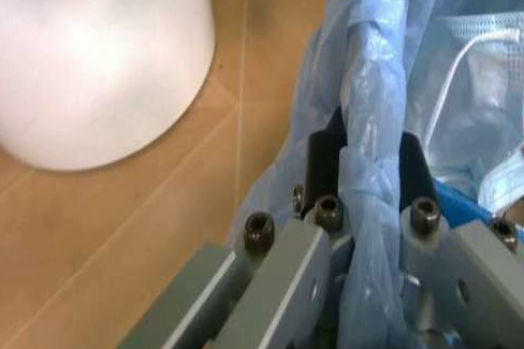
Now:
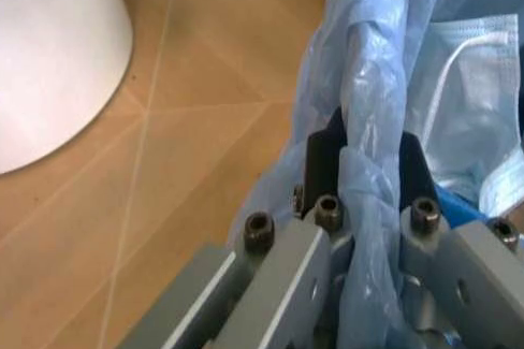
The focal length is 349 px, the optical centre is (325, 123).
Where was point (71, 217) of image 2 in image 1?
[176, 215]
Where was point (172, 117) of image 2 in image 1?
[266, 112]
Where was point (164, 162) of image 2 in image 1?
[264, 160]
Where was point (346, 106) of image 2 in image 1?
moved
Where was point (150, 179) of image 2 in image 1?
[253, 178]
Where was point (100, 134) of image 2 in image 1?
[194, 127]
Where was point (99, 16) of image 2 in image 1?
[200, 4]
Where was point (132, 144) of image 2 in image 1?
[229, 139]
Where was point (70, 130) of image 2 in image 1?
[167, 122]
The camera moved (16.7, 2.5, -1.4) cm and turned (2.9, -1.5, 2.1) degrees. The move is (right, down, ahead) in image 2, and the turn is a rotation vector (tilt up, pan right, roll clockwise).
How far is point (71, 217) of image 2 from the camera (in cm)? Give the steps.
Same point in image 1: (176, 215)
Lens distortion: small, but non-square pixels can throw off triangulation
Estimated depth ≈ 47.5 cm
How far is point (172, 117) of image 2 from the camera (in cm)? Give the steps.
Same point in image 1: (266, 112)
Lens distortion: small
Without the rotation = (266, 112) rotated by (-2.9, 1.5, -2.1) degrees = (275, 132)
Shift in x = 275 - 172 = 103 px
Pixels from centre = 275 - 325 = -50 px
Depth = (focal length × move right - pixels from centre × move ahead) / shift = (349 × 16.7 - (-50) × (-1.4)) / 103 = (5828.3 - 70) / 103 = 5758.3 / 103 = 55.9 cm
